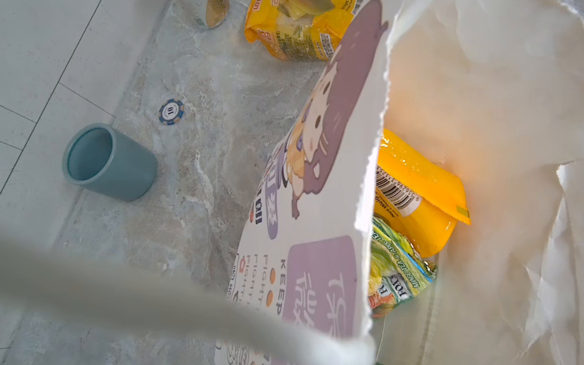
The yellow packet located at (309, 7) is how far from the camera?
42.9 centimeters, roughly.
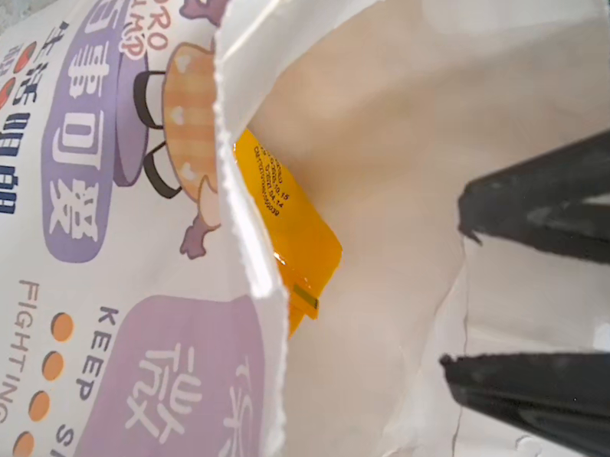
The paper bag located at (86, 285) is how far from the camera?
13.3 centimeters, roughly.
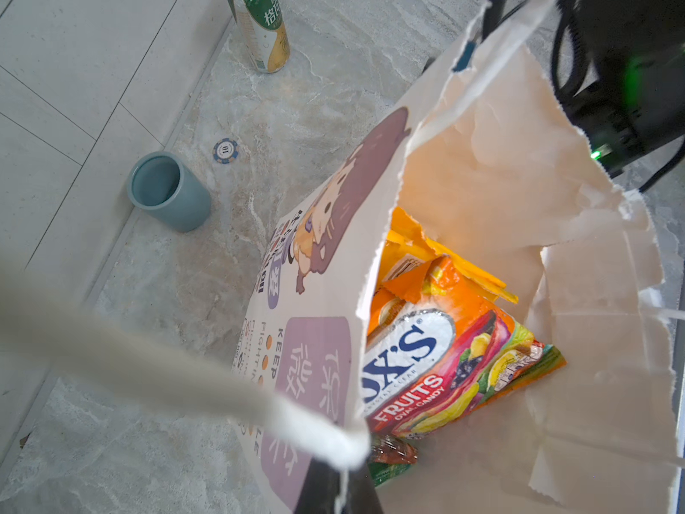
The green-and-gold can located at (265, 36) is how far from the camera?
43.1 centimeters, roughly.
